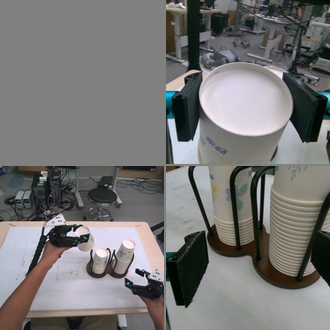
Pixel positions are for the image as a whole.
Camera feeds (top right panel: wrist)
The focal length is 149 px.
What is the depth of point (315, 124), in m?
0.073
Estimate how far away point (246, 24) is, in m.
3.828
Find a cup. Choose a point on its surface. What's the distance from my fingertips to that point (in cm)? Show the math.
Where the fingertips would meet: pixel (241, 91), depth: about 11.4 cm
Cup: pixel (244, 99), depth: about 9.0 cm
Ahead = object depth - fingertip depth = 9.0 - 11.4 = -2.4 cm
Right of the fingertips: about 0.0 cm
Down from the fingertips: about 0.3 cm
Straight-line distance = sqrt(ahead^2 + right^2 + down^2) = sqrt((-2.4)^2 + 0.0^2 + 0.3^2) = 2.4 cm
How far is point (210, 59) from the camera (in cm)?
209.9
